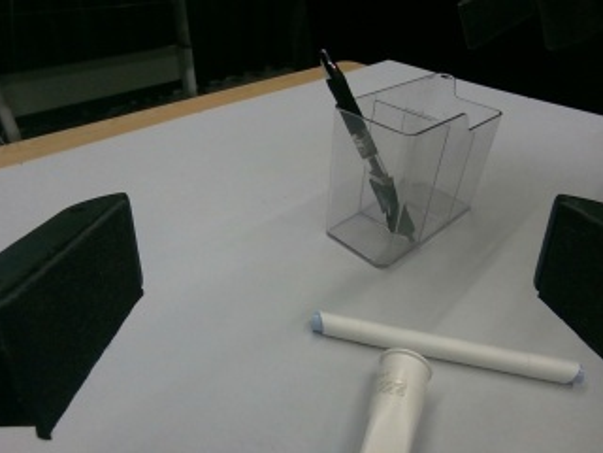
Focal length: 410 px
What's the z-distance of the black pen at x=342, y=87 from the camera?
approx. 25.3cm

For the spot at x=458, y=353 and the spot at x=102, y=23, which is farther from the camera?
the spot at x=102, y=23

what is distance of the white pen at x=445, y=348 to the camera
approx. 22.6cm

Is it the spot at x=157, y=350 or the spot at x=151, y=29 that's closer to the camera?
the spot at x=157, y=350

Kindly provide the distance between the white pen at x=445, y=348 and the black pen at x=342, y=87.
approx. 16.6cm

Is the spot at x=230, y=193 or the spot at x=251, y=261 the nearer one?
the spot at x=251, y=261

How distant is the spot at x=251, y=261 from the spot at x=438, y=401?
approx. 15.0cm

